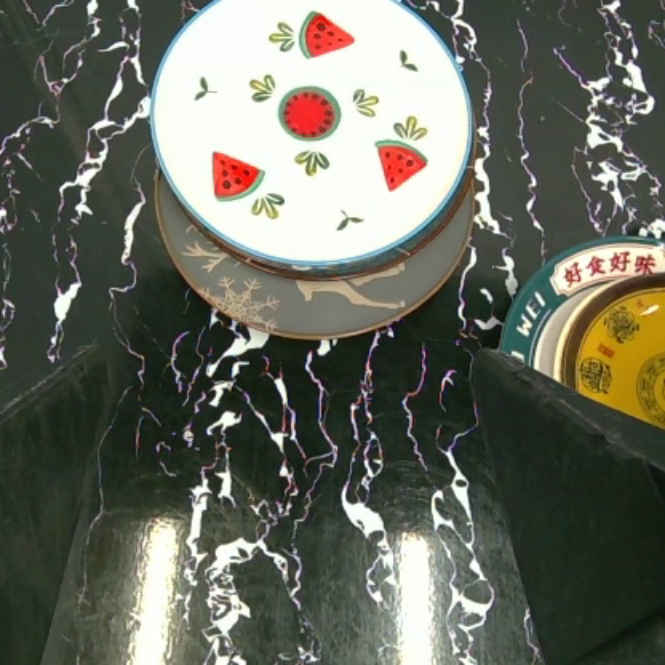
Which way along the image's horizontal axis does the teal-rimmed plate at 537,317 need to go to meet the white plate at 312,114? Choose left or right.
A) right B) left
B)
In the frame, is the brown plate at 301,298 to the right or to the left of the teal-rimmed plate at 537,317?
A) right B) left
B)
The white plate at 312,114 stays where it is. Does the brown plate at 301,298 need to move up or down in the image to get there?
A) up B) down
A)
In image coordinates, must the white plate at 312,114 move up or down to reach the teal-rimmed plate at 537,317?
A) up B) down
B)
